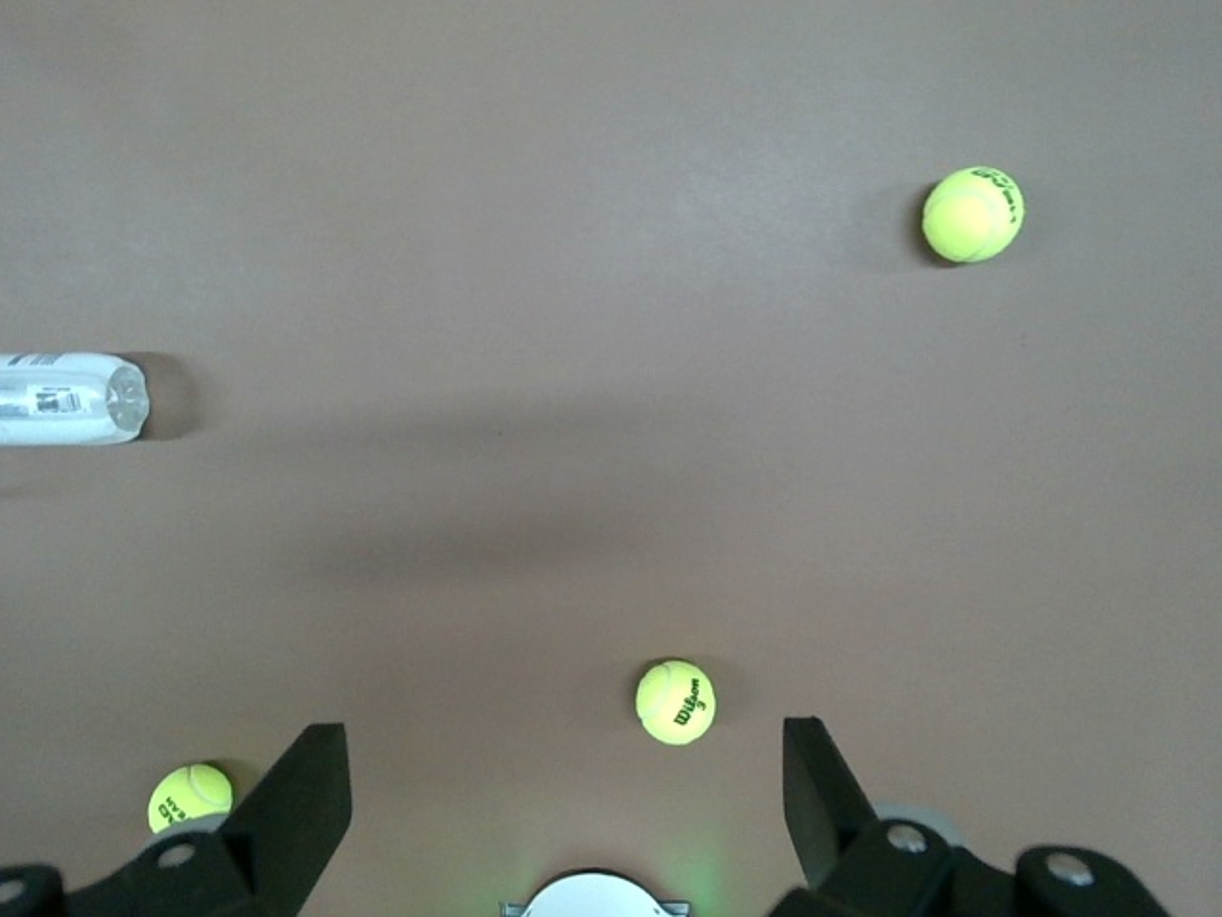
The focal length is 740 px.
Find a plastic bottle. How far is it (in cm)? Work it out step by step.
Pixel: (67, 398)
Endpoints: (75, 354), (75, 444)
Span in pixels = 444 - 354 = 90 px
Physical span ~ 7.1 cm
Depth = focal length * physical span / span in pixels = 740 * 7.1 / 90 = 58.4 cm
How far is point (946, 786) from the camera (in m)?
0.69
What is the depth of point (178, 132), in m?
0.58
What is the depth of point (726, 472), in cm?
62.9
